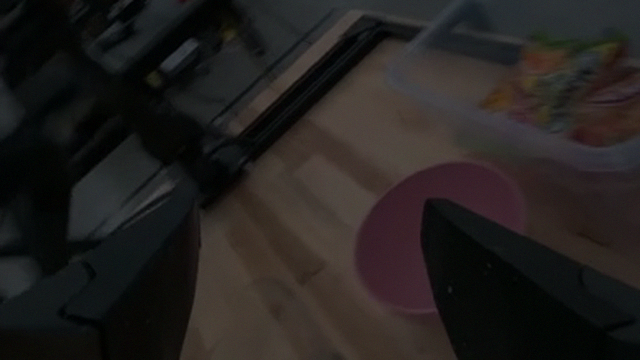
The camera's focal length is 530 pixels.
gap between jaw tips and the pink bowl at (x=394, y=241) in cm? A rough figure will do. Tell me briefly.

approx 41cm

